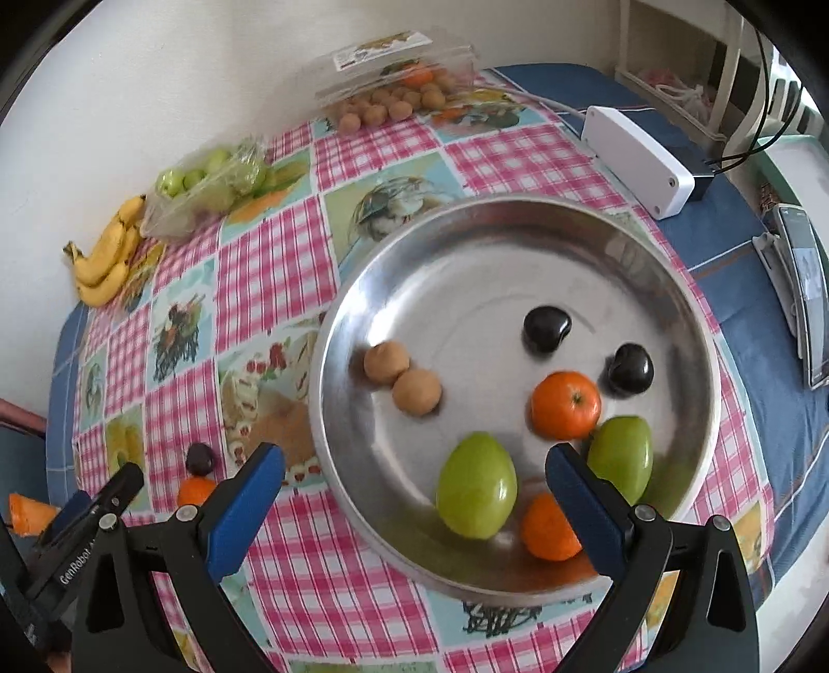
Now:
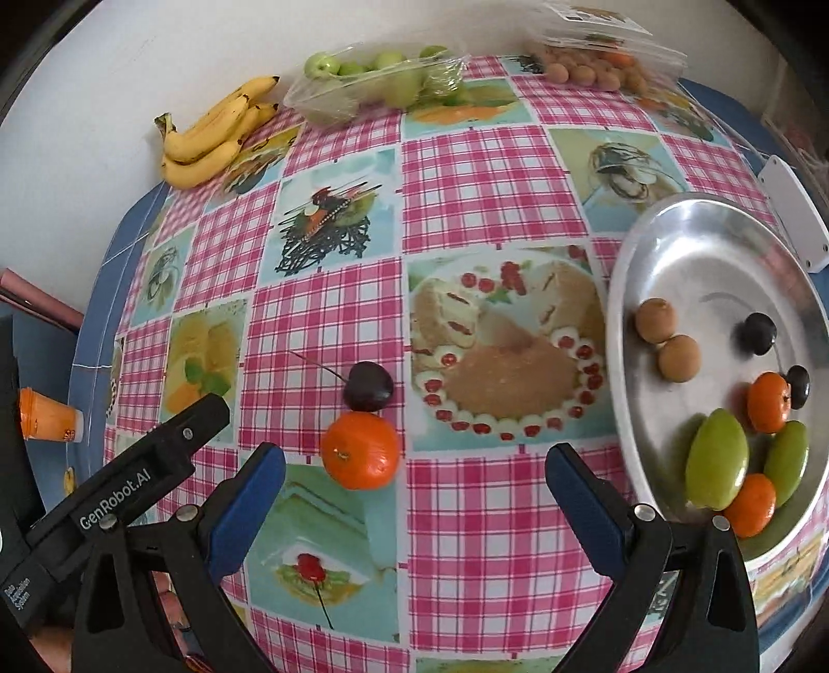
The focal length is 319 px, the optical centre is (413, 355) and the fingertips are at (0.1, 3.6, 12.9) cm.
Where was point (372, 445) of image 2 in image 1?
[197, 498]
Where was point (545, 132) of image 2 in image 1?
[320, 201]
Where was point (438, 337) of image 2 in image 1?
[237, 415]
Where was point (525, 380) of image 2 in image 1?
[291, 437]
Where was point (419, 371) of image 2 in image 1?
[230, 442]
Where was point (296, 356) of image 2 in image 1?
[170, 443]
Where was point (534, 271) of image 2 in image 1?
[292, 346]
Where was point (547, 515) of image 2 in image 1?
[325, 543]
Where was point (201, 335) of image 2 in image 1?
[122, 434]
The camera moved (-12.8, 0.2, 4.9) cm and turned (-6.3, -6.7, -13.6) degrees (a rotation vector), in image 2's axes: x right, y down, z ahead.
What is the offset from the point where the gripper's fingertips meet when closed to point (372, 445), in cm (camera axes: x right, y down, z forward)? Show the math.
In image 1: (197, 498)
Lens distortion: too large to triangulate
Depth by eye ≈ 14.3 cm
Right of the camera ≈ -1.9 cm
Down from the camera ≈ 4.2 cm
Offset = (right, down, depth) - fingertips = (-1.9, 4.2, 14.3) - (0.1, 3.6, 12.9) = (-2.0, 0.6, 1.4) cm
Is that point where the fingertips would close? maybe
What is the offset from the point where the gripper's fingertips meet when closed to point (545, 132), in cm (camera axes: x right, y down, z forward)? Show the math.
In image 1: (320, 201)
Lens distortion: too large to triangulate
Depth by eye ≈ 20.2 cm
Right of the camera ≈ 11.1 cm
Down from the camera ≈ -18.8 cm
Offset = (right, down, depth) - fingertips = (11.1, -18.8, 20.2) - (0.1, 3.6, 12.9) = (11.0, -22.4, 7.3) cm
Is that point where the fingertips would close? no
